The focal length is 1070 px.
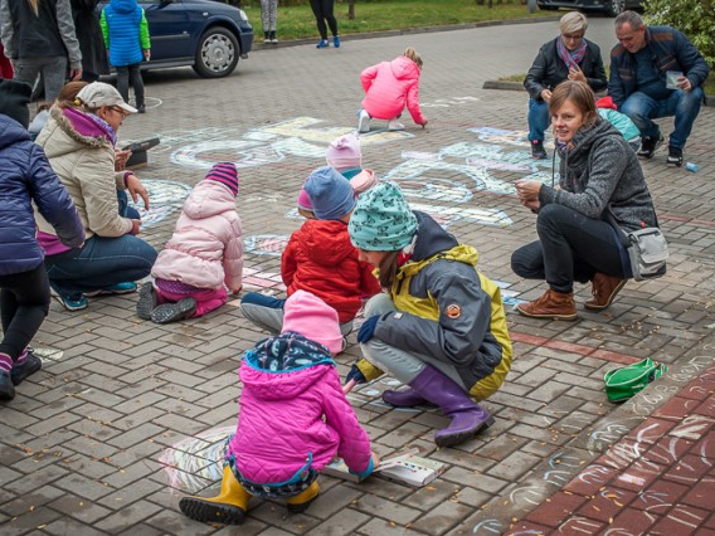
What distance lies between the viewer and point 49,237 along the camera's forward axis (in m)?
6.66

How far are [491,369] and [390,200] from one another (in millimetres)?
896

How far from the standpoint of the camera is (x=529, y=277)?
6.67 metres

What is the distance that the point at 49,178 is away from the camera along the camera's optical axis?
18.2 feet

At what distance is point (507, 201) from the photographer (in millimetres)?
9222

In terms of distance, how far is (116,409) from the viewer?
17.4ft

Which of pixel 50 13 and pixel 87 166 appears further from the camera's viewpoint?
pixel 50 13

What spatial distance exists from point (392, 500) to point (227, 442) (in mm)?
861

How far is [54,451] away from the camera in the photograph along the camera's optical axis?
4.85 m

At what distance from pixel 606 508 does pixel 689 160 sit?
24.0 feet

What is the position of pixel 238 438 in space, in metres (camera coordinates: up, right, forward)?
(-0.66, -0.46, 4.15)

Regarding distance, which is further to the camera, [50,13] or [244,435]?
[50,13]

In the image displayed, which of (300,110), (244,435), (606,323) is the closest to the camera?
(244,435)

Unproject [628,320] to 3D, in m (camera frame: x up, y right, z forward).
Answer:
(-0.31, 1.62, 6.41)

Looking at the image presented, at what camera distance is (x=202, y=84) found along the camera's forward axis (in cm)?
1673

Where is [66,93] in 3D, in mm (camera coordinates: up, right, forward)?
(1118, -1869, 6871)

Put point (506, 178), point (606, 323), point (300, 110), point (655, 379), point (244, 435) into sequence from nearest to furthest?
1. point (244, 435)
2. point (655, 379)
3. point (606, 323)
4. point (506, 178)
5. point (300, 110)

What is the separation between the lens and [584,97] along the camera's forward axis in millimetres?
6167

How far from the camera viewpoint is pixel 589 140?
618 cm

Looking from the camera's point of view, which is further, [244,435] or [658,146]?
[658,146]

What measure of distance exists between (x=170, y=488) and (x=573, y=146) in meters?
3.15

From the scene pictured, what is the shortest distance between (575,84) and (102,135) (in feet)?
9.65

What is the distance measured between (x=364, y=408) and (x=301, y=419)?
48.7 inches
